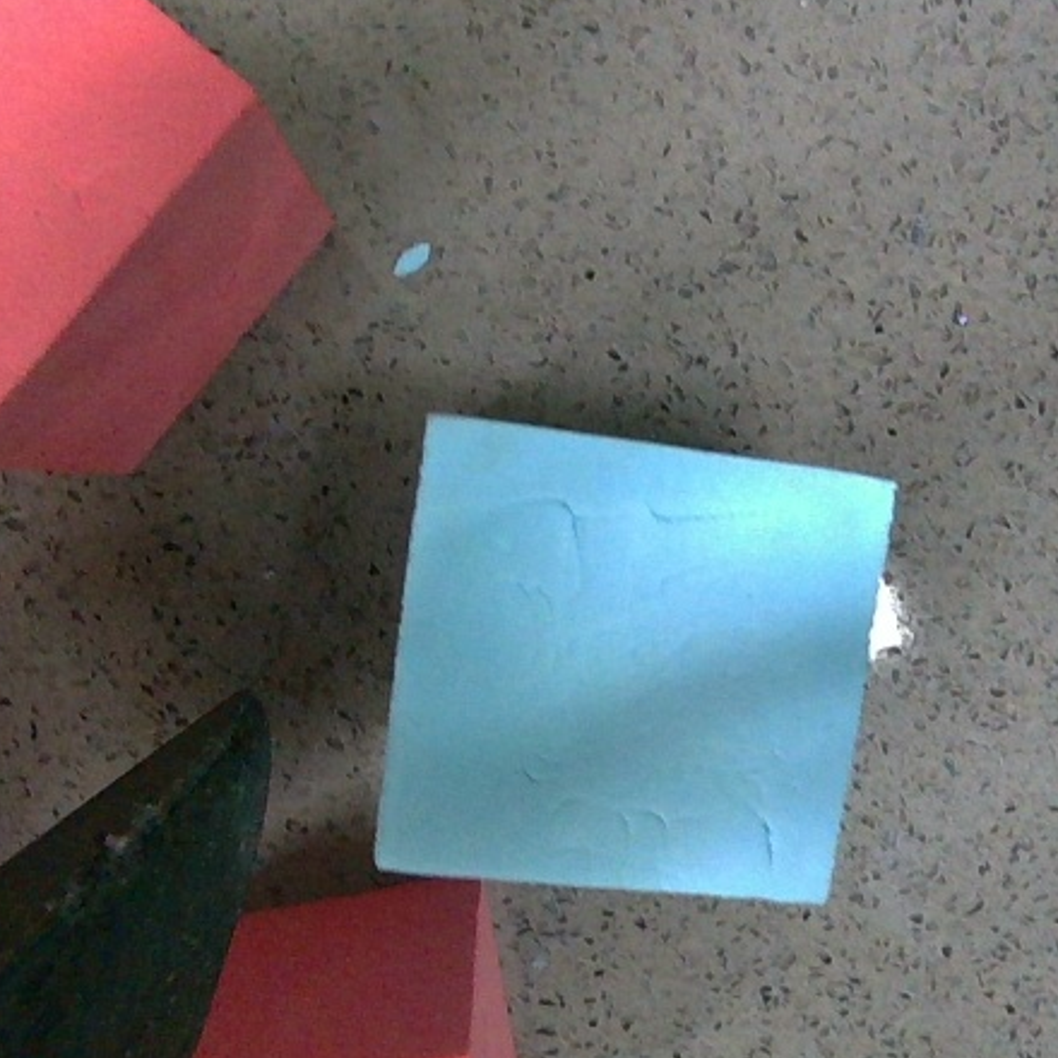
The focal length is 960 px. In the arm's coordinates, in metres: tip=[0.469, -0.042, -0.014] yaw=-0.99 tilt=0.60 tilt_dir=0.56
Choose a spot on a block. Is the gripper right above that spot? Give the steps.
Block: pixel (633, 664)
Going straight down, the gripper lands at: (652, 716)
Offset right in the image ≈ -0.003 m
Offset up in the image ≈ 0.007 m
Image right, in the arm's axes = (cos(yaw), sin(yaw)) = (cos(-0.99), sin(-0.99)) = (0.549, -0.836)
Image up, in the arm's axes = (-sin(yaw), cos(yaw)) = (0.836, 0.549)
Move = offset right × image right + offset up × image up = -0.003 × (0.549, -0.836) + 0.007 × (0.836, 0.549) = (0.004, 0.006) m
Target = tip + move = (0.469, -0.042) + (0.004, 0.006) = (0.473, -0.036) m
Distance to move = √(0.004² + 0.006²) = 0.007 m
Lined up (within 0.02 m)? 0.007 < 0.02, so yes
